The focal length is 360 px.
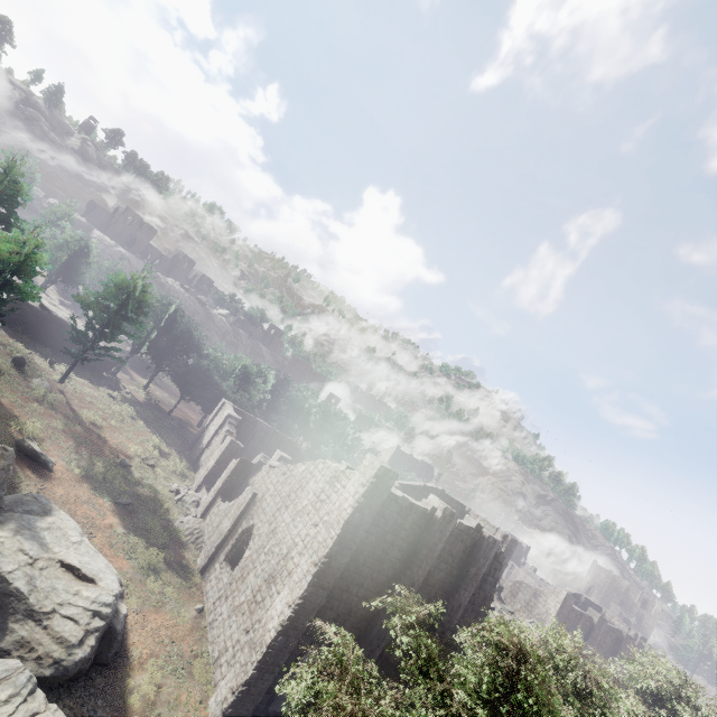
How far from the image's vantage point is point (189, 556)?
937 inches

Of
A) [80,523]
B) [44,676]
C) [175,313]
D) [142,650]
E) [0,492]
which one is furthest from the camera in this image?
[175,313]

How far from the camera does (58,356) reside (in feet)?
115

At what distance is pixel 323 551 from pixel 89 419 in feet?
78.4

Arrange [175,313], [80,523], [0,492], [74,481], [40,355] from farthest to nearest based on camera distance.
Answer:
[175,313] → [40,355] → [74,481] → [80,523] → [0,492]

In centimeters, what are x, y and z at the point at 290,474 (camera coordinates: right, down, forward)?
(-419, 718, 2219)

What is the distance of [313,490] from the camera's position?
64.2 ft

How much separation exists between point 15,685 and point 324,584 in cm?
1003

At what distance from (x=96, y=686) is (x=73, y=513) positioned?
31.2 feet

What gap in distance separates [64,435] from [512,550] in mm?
34959

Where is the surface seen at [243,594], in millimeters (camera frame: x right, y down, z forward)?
(-6051, 12426, 18891)

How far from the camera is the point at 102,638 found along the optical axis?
45.5 feet

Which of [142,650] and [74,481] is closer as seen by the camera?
[142,650]

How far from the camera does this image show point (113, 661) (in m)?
14.3

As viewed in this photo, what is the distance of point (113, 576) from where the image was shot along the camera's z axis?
15.3 m

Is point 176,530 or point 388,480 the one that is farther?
point 176,530

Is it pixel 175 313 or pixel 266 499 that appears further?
pixel 175 313

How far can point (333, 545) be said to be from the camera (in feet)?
51.8

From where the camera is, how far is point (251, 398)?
4859 cm

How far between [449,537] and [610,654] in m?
34.4

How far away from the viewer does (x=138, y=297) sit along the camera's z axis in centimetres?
3114

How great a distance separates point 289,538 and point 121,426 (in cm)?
2205

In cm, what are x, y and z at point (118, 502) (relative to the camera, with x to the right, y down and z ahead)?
(-1536, 920, 2292)
